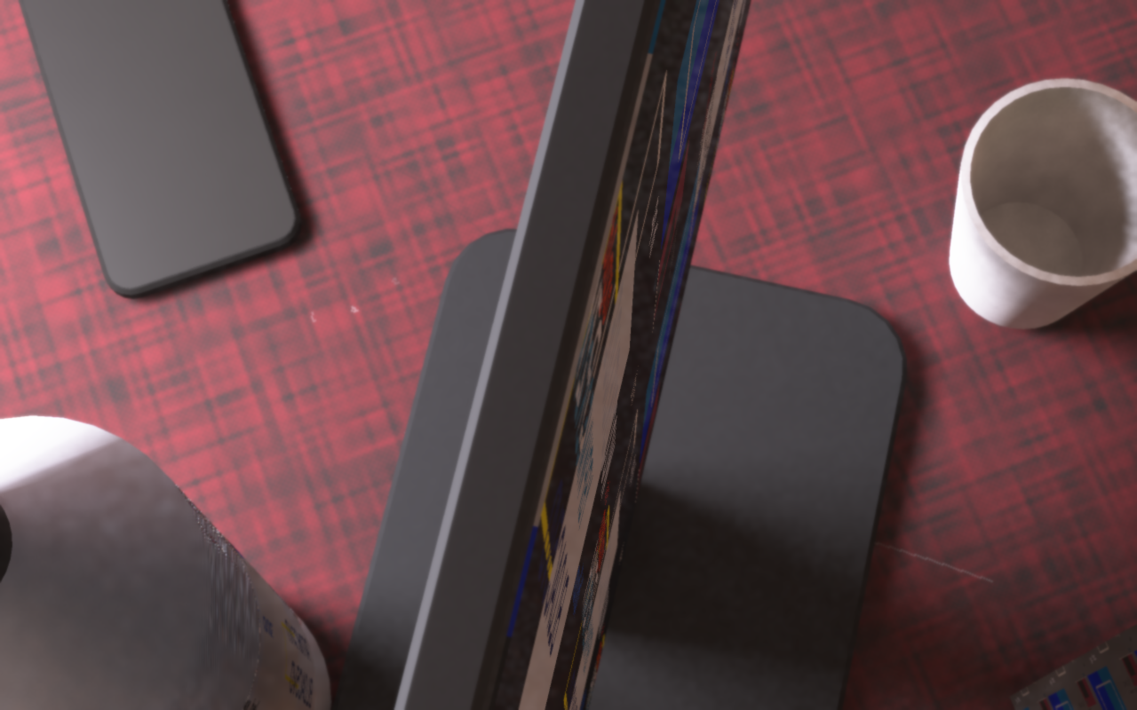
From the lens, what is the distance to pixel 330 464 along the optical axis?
2.371 feet

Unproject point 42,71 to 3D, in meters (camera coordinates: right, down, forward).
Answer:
(-0.198, -0.107, 0.758)

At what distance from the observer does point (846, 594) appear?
697 millimetres

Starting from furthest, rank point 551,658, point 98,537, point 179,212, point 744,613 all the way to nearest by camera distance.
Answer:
point 179,212
point 744,613
point 98,537
point 551,658

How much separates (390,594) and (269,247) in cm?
13.7

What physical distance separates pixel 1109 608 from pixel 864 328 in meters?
0.130

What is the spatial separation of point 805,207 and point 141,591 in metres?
0.362

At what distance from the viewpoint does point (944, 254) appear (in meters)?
0.742

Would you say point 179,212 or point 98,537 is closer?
point 98,537

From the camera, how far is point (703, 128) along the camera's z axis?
426mm

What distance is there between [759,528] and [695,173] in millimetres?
281

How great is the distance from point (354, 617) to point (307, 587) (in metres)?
0.020

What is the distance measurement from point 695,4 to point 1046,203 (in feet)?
1.582

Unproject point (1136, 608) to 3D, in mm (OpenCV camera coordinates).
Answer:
(199, 89, 705)

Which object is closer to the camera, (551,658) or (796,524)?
(551,658)

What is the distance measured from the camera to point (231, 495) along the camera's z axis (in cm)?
72.0

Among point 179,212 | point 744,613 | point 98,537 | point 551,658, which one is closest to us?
point 551,658

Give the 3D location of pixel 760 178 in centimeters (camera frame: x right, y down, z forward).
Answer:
(7.2, -6.6, 75.1)

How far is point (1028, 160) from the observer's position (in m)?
0.714

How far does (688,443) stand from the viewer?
713mm

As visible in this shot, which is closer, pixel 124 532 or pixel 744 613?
pixel 124 532

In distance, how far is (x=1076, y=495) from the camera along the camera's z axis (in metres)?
0.716

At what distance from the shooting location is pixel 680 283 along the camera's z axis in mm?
518
